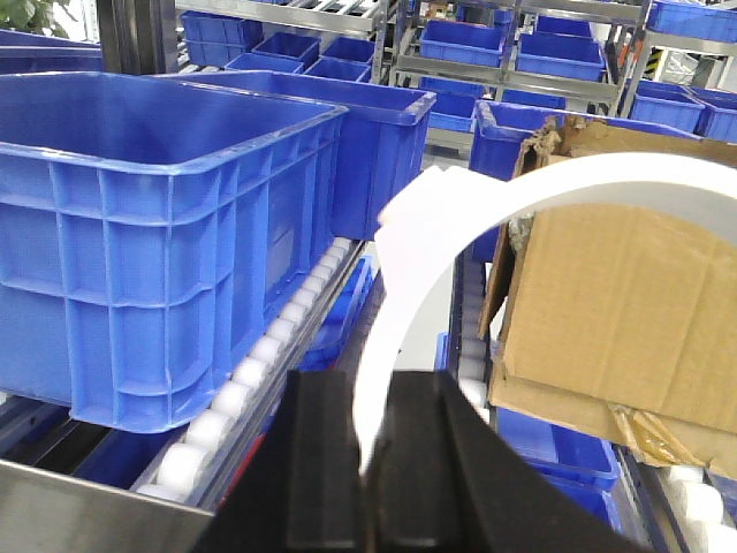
Query: Quick one: the white curved pipe near column 576, row 186 or the cardboard box near column 599, row 324, which is farther out from the camera?
Result: the cardboard box
Query: Estimate the distance from the camera to the point at column 372, row 447. No need to be exact. Spell it out.
Result: nine centimetres
Query: Can you tell how far the point at column 510, row 222 is from the camera? No need to be exact. Spell it out.
Result: forty centimetres
Query: Depth check: which is nearer the camera, the big blue bin near column 151, row 230 or the point at column 571, row 237?
Result: the big blue bin near column 151, row 230
Query: Is it the point at column 249, row 154 or the point at column 84, row 207 that's closer to the camera?
Result: the point at column 84, row 207
Query: Which is the more distant of the point at column 131, row 328 and the point at column 650, row 448?
Result: the point at column 650, row 448
